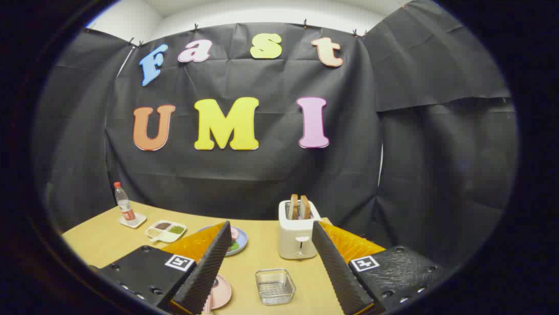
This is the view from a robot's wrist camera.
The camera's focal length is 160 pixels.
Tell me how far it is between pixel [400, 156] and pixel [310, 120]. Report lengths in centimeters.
About 53.0 cm.
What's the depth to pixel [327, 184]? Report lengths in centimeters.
Around 83.0 cm.
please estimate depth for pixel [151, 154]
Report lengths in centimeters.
The camera is 72.1 cm from pixel [151, 154].
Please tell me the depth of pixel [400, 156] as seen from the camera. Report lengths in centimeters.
It's 67.1 cm away.
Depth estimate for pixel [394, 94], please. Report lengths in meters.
Depth: 0.650 m.
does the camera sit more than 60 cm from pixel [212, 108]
yes
